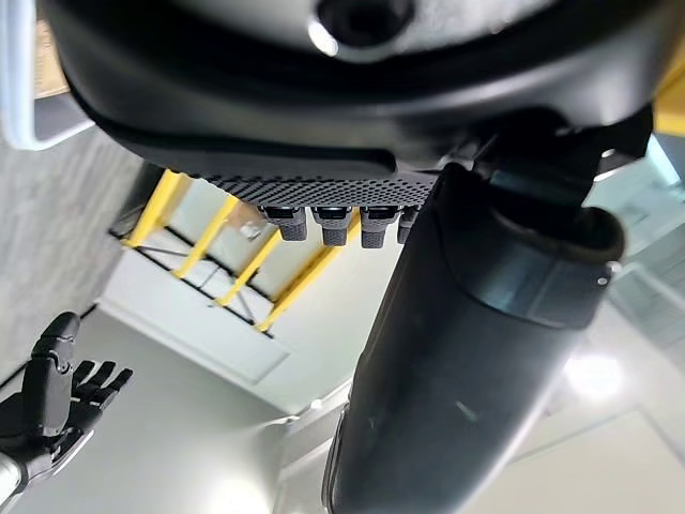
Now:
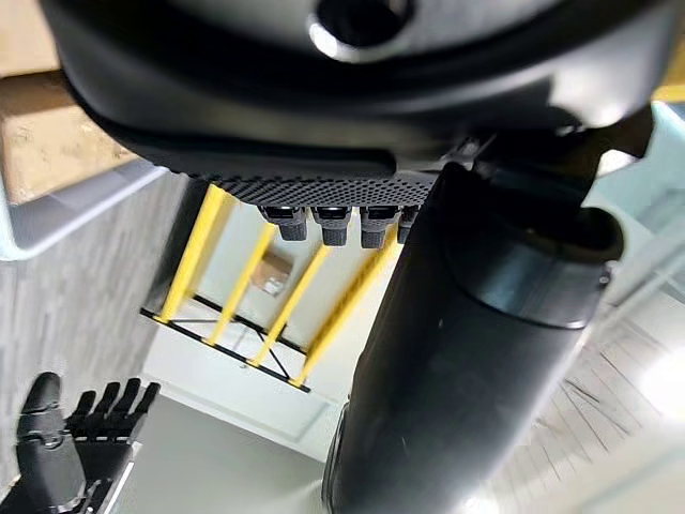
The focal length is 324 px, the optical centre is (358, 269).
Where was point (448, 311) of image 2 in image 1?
on the gripper
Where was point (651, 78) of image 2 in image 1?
on the gripper
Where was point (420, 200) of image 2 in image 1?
on the gripper
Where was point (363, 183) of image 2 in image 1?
on the gripper
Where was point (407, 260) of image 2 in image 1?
on the gripper
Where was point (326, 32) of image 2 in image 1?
on the gripper
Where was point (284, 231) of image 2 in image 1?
on the gripper
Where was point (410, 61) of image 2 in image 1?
on the gripper
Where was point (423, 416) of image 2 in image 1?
on the gripper
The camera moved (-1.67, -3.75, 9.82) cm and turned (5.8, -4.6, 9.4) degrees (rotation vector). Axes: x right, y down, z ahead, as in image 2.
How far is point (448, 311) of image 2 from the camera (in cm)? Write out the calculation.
In image 1: it moves with the camera, so can't triangulate
Depth ≈ 6.4 cm
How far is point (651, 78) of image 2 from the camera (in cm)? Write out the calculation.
In image 1: it moves with the camera, so can't triangulate
Depth ≈ 4.5 cm
